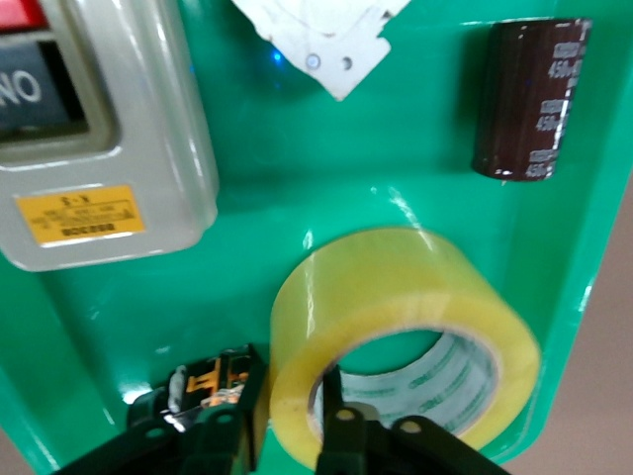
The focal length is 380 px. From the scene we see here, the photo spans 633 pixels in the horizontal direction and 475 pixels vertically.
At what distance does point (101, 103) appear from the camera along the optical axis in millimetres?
91

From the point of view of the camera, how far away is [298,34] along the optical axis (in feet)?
0.331

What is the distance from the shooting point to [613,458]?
0.289 m

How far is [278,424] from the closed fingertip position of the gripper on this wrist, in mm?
17

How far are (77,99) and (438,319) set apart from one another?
0.408ft

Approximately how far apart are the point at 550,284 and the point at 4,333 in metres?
0.231

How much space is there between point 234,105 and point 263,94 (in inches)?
0.45

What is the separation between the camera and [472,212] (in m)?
0.172

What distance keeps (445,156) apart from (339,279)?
67 mm

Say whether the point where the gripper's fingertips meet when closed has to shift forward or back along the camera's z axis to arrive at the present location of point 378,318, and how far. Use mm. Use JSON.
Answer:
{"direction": "back", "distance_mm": 32}

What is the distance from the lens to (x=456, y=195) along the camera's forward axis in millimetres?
167

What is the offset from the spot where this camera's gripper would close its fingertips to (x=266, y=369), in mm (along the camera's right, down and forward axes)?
(-12, -9, -6)

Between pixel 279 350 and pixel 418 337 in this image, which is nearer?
pixel 279 350

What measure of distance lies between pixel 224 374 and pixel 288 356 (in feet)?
0.208

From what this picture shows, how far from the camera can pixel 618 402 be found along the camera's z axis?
25.5 cm

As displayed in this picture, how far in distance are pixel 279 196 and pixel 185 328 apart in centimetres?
8.5

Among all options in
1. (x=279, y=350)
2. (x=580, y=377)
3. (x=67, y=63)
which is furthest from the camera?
(x=580, y=377)

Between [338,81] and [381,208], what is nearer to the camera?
[338,81]

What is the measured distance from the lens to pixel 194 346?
0.196 m

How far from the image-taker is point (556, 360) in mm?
184

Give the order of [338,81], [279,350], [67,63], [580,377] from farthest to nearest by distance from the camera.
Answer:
[580,377] → [279,350] → [338,81] → [67,63]

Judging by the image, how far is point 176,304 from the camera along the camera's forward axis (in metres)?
0.182

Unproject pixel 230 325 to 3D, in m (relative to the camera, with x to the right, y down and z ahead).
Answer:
(-0.044, 0.042, 0.191)

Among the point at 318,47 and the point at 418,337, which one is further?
the point at 418,337

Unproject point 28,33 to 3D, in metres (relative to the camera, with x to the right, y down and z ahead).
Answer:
(-0.063, -0.045, 0.082)

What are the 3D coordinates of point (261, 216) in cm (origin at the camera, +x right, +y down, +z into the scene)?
(-2.5, -1.1, 16.4)

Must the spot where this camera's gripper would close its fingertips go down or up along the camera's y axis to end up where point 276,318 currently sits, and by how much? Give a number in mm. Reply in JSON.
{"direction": "up", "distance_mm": 28}
